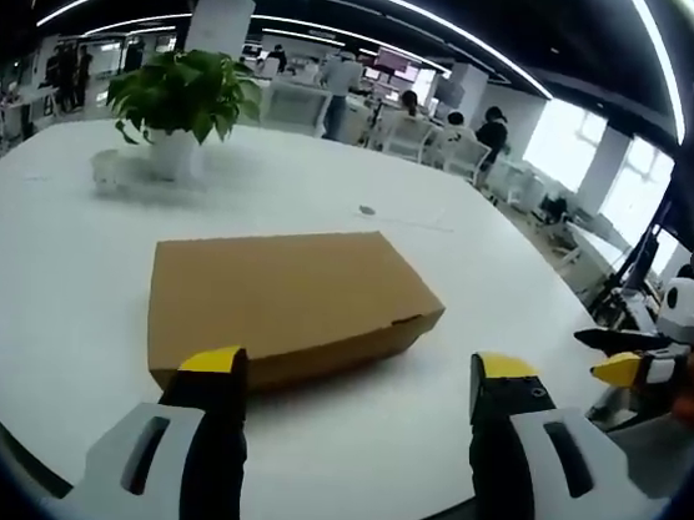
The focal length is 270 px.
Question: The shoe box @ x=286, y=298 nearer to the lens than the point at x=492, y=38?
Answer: yes

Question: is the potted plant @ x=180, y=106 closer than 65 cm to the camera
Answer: yes

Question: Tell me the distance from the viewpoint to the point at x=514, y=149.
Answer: 475.2 cm

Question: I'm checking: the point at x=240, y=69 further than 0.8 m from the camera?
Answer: no

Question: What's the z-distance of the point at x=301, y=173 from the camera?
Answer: 69.1 cm

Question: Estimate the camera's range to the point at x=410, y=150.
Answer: 273.9 cm

